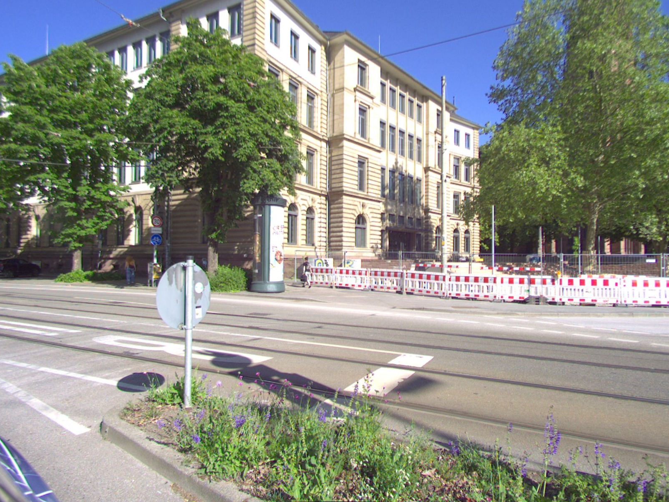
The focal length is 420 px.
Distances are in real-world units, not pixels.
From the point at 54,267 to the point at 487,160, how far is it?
37.7 m

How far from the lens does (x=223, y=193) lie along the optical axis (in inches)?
914

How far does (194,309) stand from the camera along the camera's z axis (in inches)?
513

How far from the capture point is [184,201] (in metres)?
29.9

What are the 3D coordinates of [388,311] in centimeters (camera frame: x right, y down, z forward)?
(170, 186, 1308)

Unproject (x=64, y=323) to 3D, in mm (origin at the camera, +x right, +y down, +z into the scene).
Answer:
(-6395, 1661, 10005)

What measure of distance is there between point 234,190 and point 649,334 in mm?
16326

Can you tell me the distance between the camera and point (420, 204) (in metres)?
45.2

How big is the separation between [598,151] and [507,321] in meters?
21.2

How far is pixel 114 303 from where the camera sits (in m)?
15.0

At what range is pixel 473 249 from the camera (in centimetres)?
5524

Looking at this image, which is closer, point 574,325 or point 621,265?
point 574,325

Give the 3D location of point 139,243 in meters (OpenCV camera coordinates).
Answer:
(-15.35, -0.58, 33.10)

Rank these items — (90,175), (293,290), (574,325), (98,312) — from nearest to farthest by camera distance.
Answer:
(574,325) < (98,312) < (293,290) < (90,175)

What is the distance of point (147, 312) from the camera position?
12.1 meters

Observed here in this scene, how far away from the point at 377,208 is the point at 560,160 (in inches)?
602

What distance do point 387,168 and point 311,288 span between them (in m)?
20.9

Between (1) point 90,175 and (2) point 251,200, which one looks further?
(1) point 90,175

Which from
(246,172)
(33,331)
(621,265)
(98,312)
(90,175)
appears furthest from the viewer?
(621,265)

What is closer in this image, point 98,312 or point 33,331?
point 33,331

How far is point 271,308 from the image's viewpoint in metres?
13.7

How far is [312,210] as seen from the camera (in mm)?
33679

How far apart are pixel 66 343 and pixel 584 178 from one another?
27.6 metres
